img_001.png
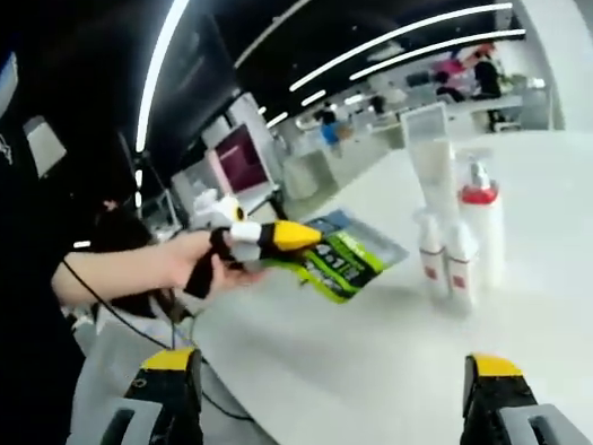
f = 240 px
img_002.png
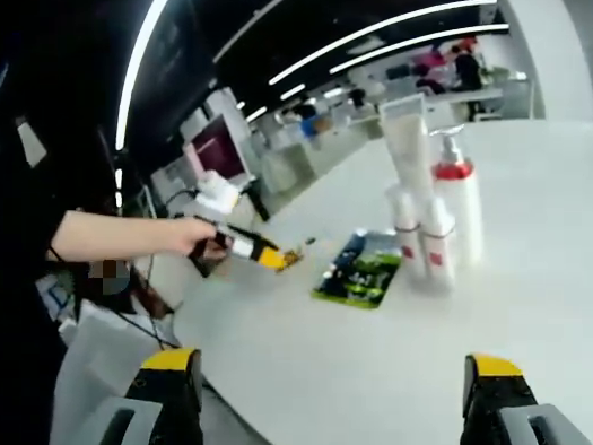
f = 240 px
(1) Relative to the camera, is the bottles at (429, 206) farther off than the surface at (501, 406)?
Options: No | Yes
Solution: Yes
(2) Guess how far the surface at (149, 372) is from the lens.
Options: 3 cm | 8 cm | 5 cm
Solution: 8 cm
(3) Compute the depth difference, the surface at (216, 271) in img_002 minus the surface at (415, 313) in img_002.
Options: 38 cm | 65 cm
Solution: 38 cm
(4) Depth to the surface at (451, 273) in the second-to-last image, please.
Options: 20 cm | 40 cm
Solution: 20 cm
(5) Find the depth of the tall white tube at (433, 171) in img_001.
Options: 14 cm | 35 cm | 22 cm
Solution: 22 cm
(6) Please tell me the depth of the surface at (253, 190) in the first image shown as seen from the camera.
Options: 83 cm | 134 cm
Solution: 83 cm
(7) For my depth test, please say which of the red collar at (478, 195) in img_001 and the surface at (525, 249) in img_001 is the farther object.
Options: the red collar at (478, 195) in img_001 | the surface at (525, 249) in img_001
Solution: the surface at (525, 249) in img_001
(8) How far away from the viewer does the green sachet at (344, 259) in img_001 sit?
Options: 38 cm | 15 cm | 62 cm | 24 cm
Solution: 24 cm
